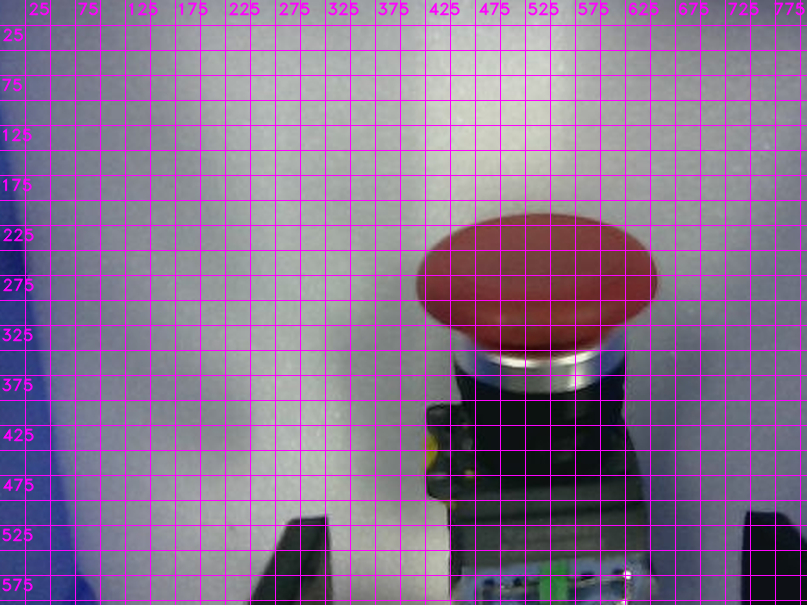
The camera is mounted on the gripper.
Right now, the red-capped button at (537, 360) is 0.053 meters from the gripper tips.
